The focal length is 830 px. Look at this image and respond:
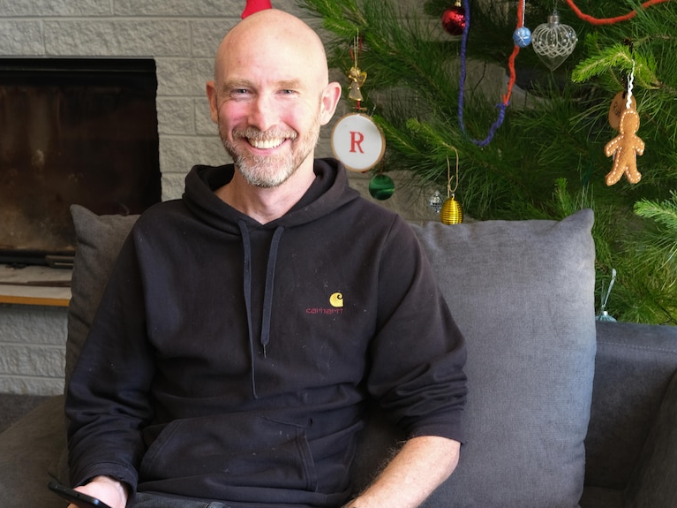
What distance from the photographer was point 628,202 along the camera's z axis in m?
1.59

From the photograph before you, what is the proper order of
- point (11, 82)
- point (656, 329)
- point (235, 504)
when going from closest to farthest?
point (235, 504)
point (656, 329)
point (11, 82)

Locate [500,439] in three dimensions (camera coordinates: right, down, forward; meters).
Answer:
(0.24, 0.28, 1.25)

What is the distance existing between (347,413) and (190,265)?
0.34 meters

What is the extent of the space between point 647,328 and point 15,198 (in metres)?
2.04

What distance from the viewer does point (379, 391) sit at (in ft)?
4.15

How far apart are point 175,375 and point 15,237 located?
1.65 m

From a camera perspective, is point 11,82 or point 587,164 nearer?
point 587,164

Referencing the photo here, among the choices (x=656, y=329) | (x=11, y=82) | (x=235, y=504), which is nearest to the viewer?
(x=235, y=504)

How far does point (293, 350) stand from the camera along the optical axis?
1245mm

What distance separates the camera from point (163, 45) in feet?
7.63

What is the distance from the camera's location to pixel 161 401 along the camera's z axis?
130cm

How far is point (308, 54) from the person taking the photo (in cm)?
129

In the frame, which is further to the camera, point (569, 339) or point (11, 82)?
point (11, 82)

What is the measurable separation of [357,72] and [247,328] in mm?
630

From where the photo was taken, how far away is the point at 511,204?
167 centimetres

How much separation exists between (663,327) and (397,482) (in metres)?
0.58

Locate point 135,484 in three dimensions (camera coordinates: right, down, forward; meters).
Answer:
(-0.30, 0.34, 1.21)

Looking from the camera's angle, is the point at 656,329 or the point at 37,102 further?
the point at 37,102

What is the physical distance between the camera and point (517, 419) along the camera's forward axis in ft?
4.11

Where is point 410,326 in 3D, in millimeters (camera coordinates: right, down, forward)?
(108, 108, 1236)

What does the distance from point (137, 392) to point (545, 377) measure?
0.64 metres

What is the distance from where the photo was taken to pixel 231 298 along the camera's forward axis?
50.2 inches
